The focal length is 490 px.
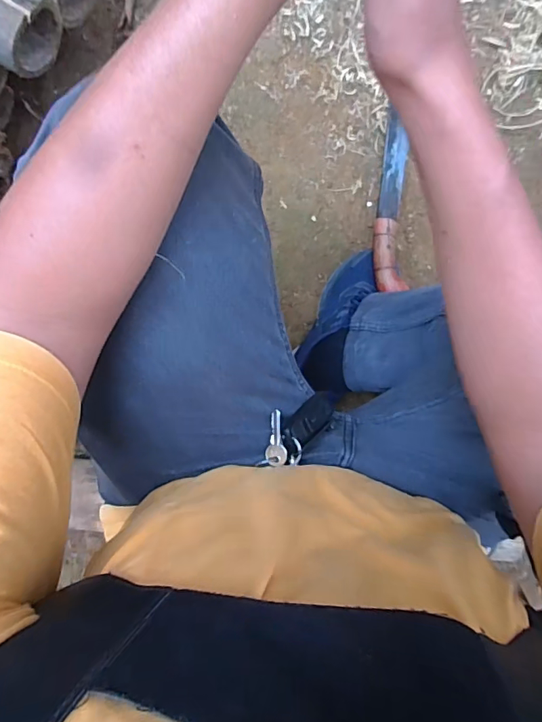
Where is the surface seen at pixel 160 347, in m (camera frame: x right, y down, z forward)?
(-0.083, -0.010, 0.366)

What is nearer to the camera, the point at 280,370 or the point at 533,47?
the point at 280,370

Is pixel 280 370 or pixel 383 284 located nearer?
pixel 280 370

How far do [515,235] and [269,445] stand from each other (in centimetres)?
26.9

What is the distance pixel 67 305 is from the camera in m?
0.283

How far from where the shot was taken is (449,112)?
0.827 feet

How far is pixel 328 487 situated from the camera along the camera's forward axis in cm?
39.9

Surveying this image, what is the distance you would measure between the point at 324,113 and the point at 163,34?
1.948 feet

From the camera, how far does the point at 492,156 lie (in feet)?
0.854

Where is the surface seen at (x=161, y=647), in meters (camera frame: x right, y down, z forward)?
(-0.045, 0.118, 0.200)

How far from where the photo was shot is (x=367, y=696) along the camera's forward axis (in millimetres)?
190

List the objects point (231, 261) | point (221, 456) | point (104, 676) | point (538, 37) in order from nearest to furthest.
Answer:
point (104, 676) < point (231, 261) < point (221, 456) < point (538, 37)

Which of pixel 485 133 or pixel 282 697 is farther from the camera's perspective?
pixel 485 133

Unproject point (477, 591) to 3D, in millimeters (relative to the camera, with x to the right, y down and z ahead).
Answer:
(111, 124, 262)

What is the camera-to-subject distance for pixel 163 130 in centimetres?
25.3

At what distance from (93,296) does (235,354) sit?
0.133 metres

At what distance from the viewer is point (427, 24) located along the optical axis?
0.222 meters

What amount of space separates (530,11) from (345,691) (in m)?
0.973

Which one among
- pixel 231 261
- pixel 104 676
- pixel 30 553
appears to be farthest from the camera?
pixel 231 261

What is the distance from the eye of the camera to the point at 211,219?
34.6 cm

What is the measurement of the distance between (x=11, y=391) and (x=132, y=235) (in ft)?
0.356

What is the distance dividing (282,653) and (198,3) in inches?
11.47

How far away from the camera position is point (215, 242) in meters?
0.354
